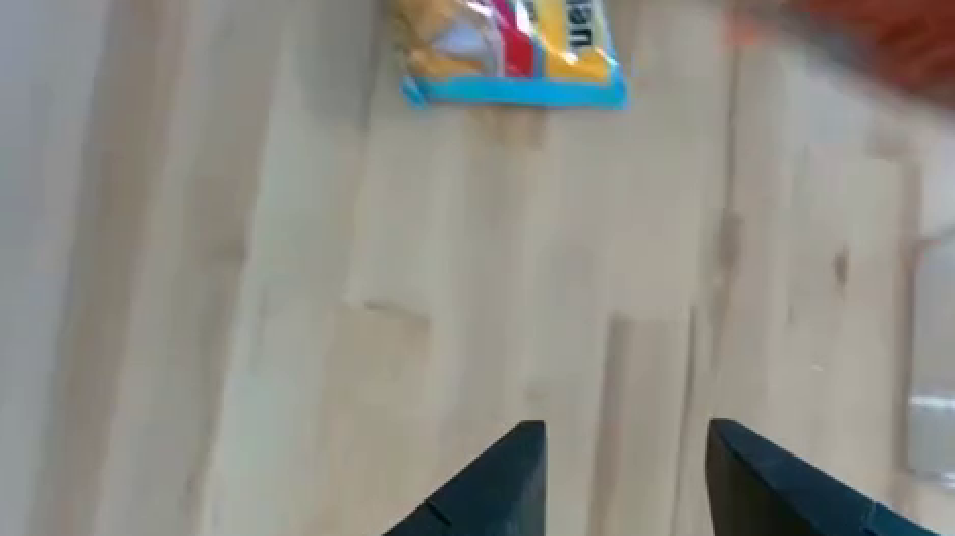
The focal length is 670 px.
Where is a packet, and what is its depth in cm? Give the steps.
Position in the image: (503, 39)
Endpoints: (400, 43), (609, 43)
Size in pixels = 609 - 400 = 209 px
Actual size ≈ 10.0 cm
Depth = focal length × actual size / size in pixels = 670 × 10.0 / 209 = 32.1 cm
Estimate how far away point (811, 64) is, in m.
0.375
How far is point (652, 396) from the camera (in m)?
0.341
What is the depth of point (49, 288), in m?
0.294
